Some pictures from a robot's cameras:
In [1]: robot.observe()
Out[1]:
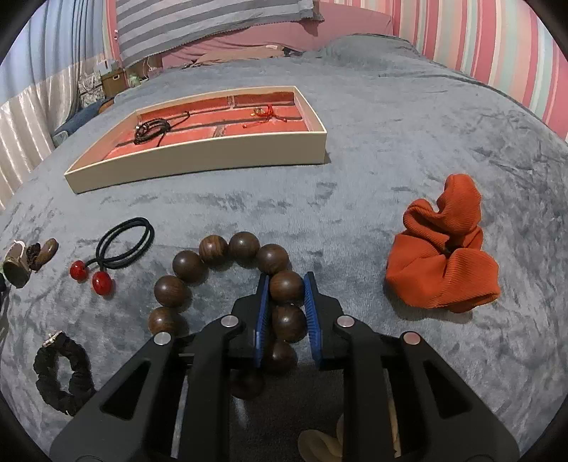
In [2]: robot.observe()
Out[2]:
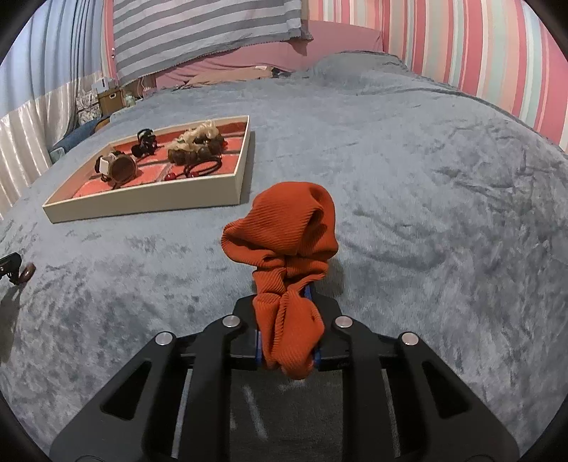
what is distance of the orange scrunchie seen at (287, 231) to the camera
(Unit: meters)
0.091 m
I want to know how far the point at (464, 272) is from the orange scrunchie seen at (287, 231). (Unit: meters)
0.168 m
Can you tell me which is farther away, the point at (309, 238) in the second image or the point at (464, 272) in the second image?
the point at (464, 272) in the second image
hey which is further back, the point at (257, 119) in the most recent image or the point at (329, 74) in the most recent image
the point at (329, 74) in the most recent image
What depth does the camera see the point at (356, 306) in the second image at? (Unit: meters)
0.133 m
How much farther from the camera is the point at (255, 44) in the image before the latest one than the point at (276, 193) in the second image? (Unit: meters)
1.187 m
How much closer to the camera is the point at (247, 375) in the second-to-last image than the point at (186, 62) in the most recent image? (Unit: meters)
1.239 m
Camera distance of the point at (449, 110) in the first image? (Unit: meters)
0.295 m
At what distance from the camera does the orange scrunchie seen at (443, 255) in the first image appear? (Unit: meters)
0.092 m
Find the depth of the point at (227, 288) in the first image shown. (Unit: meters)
0.124 m
